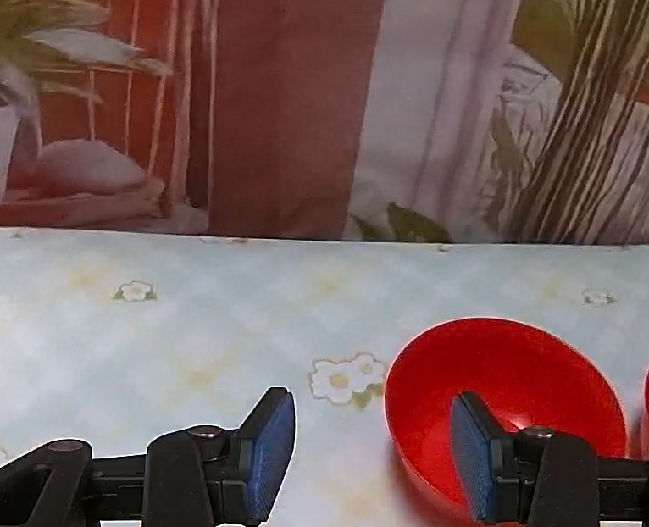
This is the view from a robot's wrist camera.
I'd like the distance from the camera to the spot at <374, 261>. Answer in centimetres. Estimated at 39.1cm.
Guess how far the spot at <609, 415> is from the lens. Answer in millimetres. The depth is 251mm.
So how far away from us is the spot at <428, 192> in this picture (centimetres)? Maybe 45.6cm.
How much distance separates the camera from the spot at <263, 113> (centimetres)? Somewhere near 41.1cm.
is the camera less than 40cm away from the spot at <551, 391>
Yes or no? Yes
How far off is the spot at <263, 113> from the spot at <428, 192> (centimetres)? approx 13.3cm
